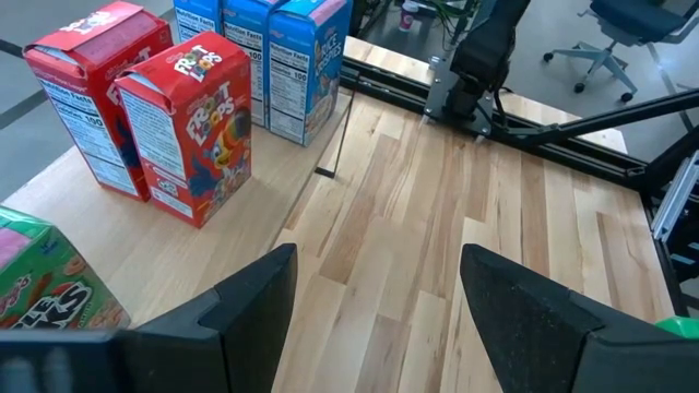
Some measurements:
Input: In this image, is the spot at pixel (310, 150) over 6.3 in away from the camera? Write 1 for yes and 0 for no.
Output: 1
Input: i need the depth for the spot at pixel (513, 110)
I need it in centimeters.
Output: Estimated at 72.7 cm.
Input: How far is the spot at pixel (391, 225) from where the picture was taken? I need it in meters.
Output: Approximately 0.500 m.
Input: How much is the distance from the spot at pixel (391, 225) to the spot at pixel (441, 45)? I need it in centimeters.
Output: Looks like 229.1 cm.
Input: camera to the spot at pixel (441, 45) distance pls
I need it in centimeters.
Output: Close to 242.9 cm.
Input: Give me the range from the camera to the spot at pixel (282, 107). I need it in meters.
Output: Maybe 0.324 m.
